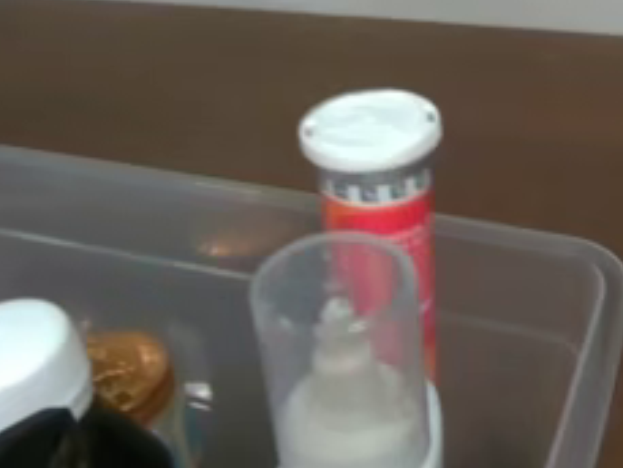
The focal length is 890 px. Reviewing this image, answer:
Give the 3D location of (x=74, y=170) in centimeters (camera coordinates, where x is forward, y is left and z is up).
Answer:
(31.3, 7.5, 2.2)

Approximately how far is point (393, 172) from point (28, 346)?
88 mm

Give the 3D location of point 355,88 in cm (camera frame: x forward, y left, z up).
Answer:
(55.9, -2.8, 9.2)

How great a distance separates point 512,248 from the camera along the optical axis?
247mm

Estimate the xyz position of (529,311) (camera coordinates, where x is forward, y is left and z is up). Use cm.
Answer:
(25.6, -6.4, -2.3)

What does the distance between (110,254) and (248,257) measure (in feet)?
0.176

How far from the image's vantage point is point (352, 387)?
168 mm

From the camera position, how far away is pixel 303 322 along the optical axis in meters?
0.168

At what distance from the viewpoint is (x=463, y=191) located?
449mm

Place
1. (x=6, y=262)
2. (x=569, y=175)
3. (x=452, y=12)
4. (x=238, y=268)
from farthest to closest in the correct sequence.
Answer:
(x=452, y=12), (x=569, y=175), (x=6, y=262), (x=238, y=268)

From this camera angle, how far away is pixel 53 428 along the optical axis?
0.097 m

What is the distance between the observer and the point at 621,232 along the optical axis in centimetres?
40.3

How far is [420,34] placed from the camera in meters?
0.617

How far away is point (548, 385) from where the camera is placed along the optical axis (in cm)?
26.5

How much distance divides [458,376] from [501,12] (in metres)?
0.388

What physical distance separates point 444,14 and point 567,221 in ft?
0.847

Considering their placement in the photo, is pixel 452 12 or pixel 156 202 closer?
pixel 156 202

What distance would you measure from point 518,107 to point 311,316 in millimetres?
378

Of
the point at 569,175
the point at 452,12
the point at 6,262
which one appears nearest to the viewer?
the point at 6,262

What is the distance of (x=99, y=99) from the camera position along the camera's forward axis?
22.97 inches

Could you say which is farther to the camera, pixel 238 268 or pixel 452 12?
pixel 452 12

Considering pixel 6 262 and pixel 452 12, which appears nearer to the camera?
pixel 6 262

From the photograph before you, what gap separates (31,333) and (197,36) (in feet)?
1.523
